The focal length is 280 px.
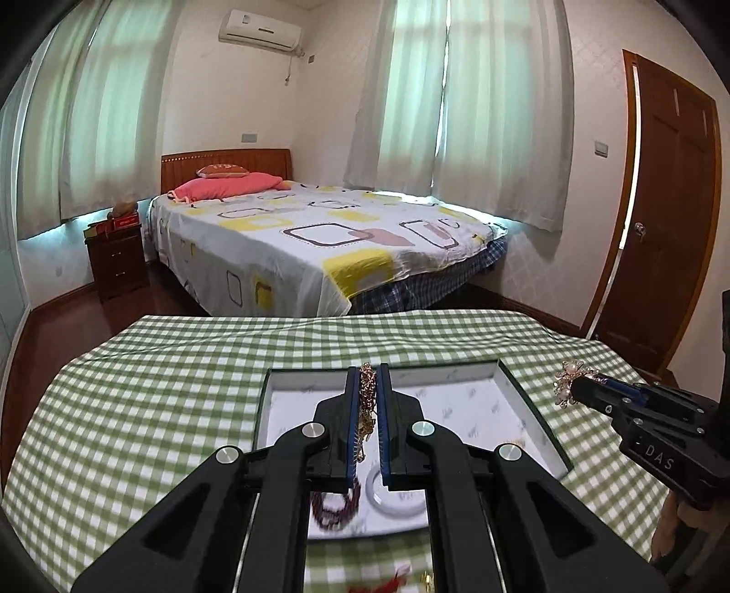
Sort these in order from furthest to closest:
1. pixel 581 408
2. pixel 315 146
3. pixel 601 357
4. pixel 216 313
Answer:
pixel 315 146, pixel 216 313, pixel 601 357, pixel 581 408

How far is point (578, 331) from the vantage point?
57.44 inches

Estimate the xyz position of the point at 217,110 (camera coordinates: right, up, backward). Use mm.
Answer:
(-1373, 1764, -1797)

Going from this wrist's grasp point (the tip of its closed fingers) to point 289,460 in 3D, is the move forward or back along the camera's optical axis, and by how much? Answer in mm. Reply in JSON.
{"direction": "back", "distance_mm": 70}

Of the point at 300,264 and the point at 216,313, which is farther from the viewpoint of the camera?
the point at 216,313

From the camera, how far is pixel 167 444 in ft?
0.761

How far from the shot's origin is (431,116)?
1.550m

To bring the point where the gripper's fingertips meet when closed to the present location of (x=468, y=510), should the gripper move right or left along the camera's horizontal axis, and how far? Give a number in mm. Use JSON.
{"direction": "right", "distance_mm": 21}

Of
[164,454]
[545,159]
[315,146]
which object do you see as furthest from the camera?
[315,146]

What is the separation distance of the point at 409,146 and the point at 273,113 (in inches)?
63.13

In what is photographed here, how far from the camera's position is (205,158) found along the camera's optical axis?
1.871 m

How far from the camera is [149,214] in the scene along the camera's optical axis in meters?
1.567

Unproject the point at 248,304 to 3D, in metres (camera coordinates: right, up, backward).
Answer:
(-0.366, 0.003, -0.792)

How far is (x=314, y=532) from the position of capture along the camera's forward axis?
0.186 m

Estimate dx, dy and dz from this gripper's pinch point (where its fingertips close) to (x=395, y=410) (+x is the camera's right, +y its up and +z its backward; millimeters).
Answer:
(9, 0, 43)

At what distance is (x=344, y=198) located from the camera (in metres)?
1.667

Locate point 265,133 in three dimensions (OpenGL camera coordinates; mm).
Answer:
(-1044, 1724, -2282)

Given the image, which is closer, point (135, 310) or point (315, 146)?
point (135, 310)

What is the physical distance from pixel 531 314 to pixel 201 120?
3065mm

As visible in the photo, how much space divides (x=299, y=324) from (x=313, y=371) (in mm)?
197

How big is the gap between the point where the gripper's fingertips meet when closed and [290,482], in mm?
80

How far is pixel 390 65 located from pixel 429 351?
83.76 inches

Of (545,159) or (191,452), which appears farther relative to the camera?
(545,159)

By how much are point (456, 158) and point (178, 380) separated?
1.832 meters

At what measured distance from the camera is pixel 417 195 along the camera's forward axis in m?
1.817

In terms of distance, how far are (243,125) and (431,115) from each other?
1754mm

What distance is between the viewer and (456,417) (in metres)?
0.328
